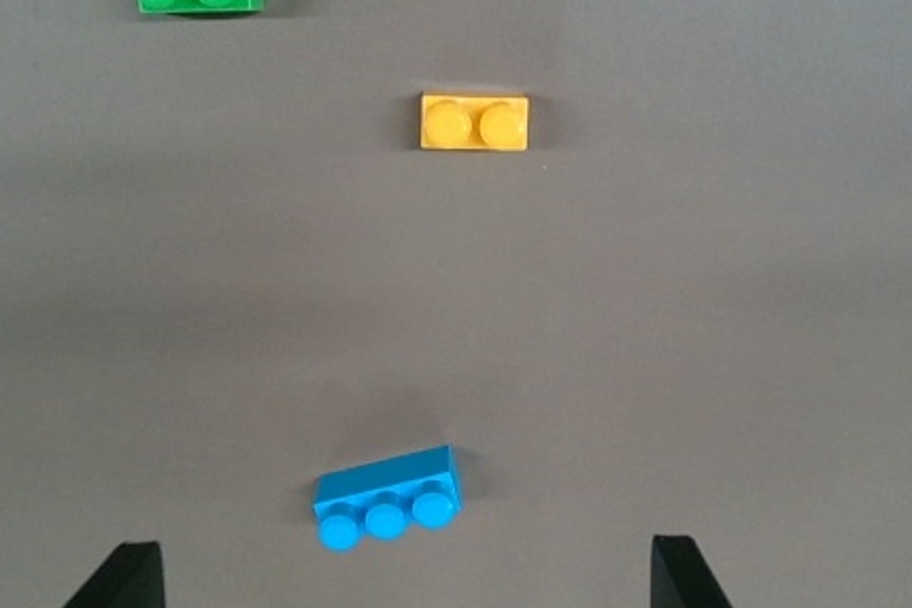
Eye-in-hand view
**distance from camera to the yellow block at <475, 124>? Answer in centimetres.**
50.1

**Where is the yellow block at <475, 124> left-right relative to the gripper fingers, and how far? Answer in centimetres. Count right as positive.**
+1.6

